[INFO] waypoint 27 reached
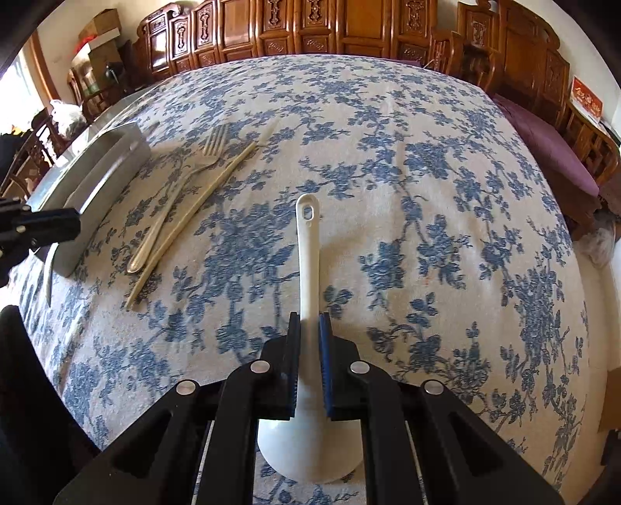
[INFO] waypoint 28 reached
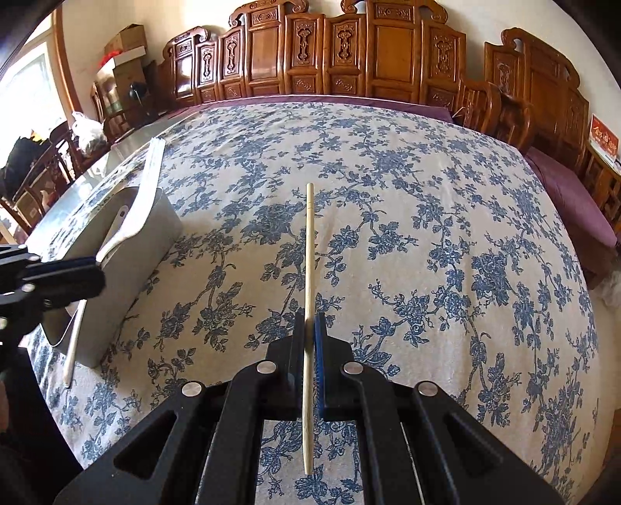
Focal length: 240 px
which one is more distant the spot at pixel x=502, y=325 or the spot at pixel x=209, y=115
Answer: The spot at pixel x=209, y=115
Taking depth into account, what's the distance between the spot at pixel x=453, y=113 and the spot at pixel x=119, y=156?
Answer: Approx. 1333mm
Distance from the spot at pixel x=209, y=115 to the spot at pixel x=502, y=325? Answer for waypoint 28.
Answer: Approx. 806mm
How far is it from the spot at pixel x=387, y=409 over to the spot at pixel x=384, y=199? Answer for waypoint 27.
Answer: Approx. 150mm
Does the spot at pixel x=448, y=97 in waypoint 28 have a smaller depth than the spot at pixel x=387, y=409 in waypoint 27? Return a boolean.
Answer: False
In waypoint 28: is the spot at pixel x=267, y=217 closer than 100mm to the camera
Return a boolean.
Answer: False
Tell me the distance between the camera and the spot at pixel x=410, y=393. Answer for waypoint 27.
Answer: Approx. 70mm
